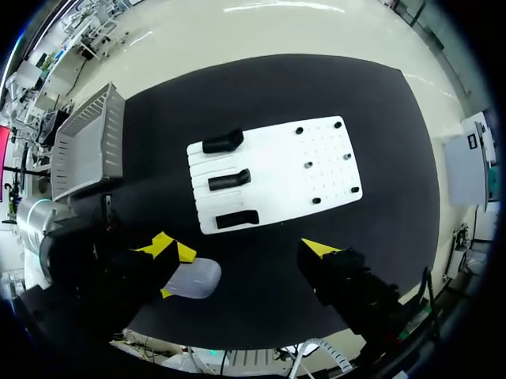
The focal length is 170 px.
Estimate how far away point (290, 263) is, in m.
0.259
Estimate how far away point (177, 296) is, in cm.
27.0
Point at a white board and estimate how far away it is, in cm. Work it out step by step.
Position in the image: (278, 155)
Endpoints: (264, 127), (284, 220)
Size in the image = sqrt((284 - 264)^2 + (220 - 127)^2) = 95 px
Actual size ≈ 16.1 cm
Depth = focal length * actual size / size in the image = 170 * 16.1 / 95 = 28.8 cm
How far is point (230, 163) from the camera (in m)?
0.276
